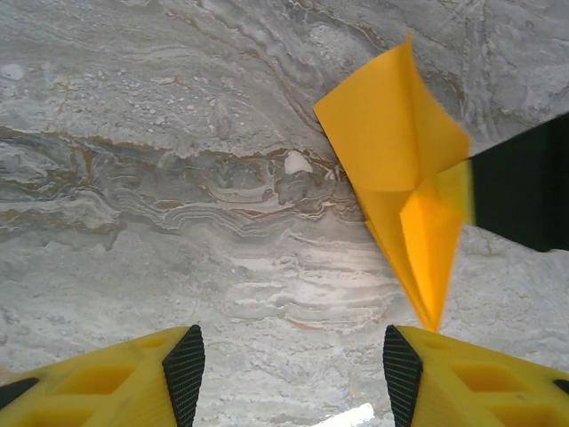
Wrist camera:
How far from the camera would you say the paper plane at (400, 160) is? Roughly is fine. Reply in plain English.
Approximately 24 centimeters.
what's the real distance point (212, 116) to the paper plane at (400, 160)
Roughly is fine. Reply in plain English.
Close to 13 centimeters.
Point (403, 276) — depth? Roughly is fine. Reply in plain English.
Point (403, 276) sits about 25 centimeters away.
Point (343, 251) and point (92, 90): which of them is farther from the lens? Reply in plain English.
It's point (343, 251).
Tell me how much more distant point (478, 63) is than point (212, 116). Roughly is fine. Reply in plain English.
Just about 12 centimeters.
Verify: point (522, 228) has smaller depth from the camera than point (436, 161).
Yes
